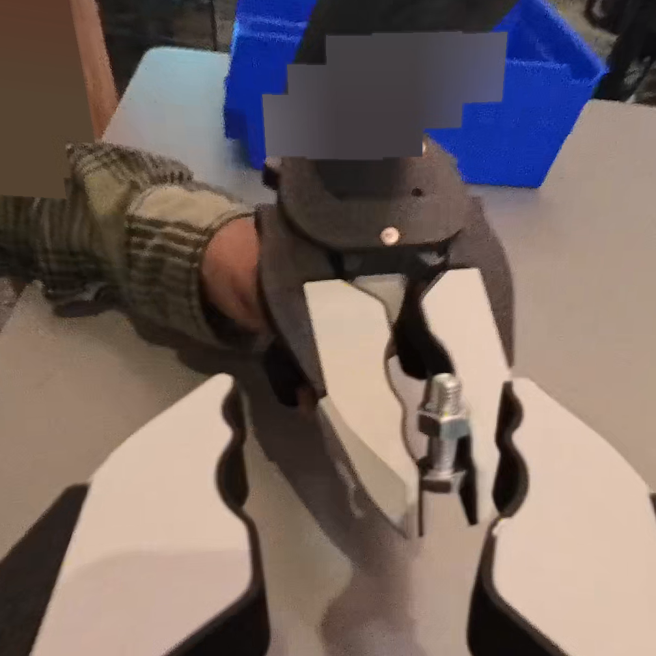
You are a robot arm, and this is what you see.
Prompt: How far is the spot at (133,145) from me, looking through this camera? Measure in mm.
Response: 495

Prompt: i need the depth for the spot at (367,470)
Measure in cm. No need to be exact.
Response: 16

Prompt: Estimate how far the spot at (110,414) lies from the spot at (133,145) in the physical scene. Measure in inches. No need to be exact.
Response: 11

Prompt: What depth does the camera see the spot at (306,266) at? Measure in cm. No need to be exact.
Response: 19

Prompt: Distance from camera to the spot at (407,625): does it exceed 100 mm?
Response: yep

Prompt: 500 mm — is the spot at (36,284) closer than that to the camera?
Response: yep

